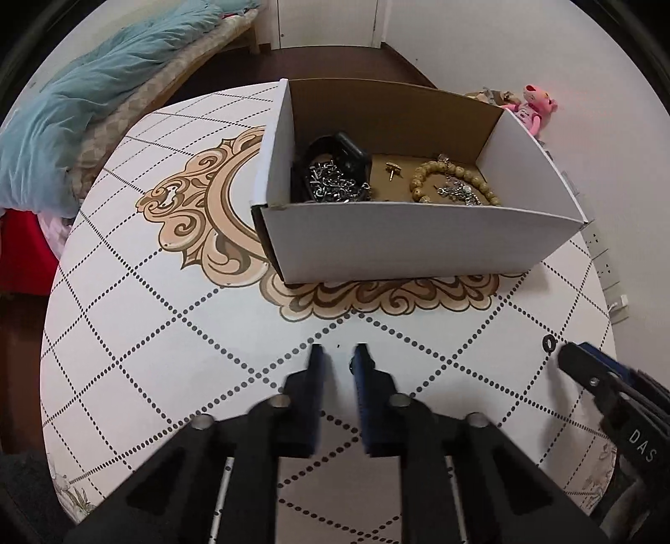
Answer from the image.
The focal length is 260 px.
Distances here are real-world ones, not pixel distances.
direct distance point x=426, y=156–point x=484, y=121	6.4 cm
nearest pick (point x=483, y=150, point x=398, y=114)	point x=398, y=114
Distance (point x=483, y=150, point x=398, y=114)	9.1 cm
distance from camera to point x=471, y=370	13.2 cm
point x=316, y=388 or point x=426, y=156 farther away	point x=426, y=156
distant one of point x=484, y=121, point x=336, y=263	point x=484, y=121
measured distance point x=336, y=263 to point x=471, y=370	10.1 cm
